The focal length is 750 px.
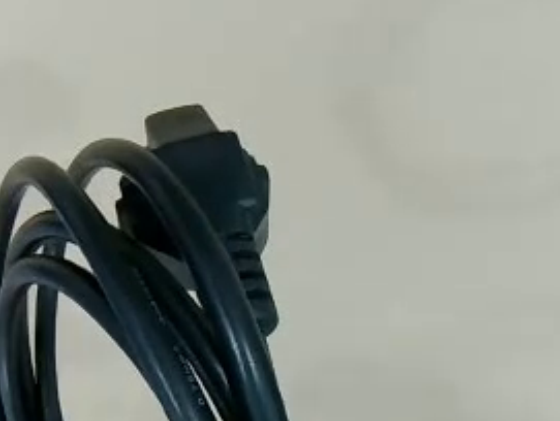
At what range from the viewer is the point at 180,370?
11.2cm

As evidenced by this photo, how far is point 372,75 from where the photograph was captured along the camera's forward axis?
14.01 inches

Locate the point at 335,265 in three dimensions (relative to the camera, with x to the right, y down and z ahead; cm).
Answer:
(2.8, 2.8, 38.1)

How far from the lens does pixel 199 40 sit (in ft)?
1.151

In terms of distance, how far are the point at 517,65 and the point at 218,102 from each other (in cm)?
14.8

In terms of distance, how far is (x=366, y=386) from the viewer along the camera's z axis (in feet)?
1.312

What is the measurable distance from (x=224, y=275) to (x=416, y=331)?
0.292 meters

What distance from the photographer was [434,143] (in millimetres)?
365

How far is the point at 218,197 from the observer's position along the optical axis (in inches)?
5.37

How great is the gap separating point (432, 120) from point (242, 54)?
0.097 m

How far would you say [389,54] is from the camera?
1.159 feet

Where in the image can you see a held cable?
(145, 327)

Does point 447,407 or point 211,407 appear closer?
point 211,407

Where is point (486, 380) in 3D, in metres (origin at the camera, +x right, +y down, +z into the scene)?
(0.115, 0.093, 0.400)

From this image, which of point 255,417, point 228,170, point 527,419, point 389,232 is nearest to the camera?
point 255,417

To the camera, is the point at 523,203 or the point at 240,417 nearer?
the point at 240,417

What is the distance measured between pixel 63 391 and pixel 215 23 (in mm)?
215

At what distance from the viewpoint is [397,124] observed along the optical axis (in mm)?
362
